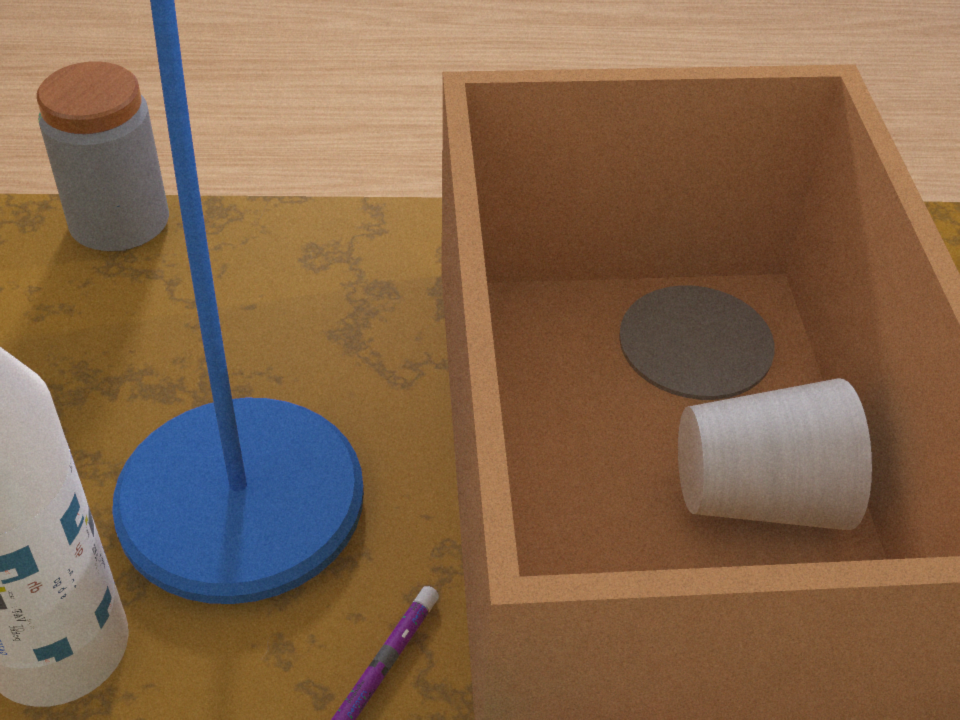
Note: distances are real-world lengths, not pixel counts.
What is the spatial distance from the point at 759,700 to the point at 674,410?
253 millimetres

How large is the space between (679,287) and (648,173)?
9.7 centimetres

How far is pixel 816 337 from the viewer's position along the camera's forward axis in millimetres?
827

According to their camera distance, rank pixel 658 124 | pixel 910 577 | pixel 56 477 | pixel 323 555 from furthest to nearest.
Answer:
pixel 658 124 > pixel 323 555 > pixel 56 477 > pixel 910 577

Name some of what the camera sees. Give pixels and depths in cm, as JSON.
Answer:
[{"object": "coaster", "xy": [696, 342], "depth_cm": 83.2}, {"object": "cup", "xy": [779, 456], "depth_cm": 67.7}]

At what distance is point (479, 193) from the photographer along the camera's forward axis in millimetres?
813

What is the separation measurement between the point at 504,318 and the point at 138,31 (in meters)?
1.574

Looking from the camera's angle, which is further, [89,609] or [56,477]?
[89,609]

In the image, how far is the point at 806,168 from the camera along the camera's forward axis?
2.683 ft

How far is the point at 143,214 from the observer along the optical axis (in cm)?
87.1

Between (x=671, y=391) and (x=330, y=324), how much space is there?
23.5cm

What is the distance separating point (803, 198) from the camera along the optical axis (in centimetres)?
83.7

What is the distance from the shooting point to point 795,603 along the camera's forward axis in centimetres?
51.5

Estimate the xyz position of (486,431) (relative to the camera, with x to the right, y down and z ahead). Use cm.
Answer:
(0.3, 3.3, 56.1)

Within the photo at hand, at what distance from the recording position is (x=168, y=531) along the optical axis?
0.702 m

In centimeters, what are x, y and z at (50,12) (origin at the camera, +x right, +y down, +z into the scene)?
(-77.3, -62.6, 221.9)

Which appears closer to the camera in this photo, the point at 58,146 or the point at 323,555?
the point at 323,555

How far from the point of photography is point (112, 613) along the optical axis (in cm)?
64.3
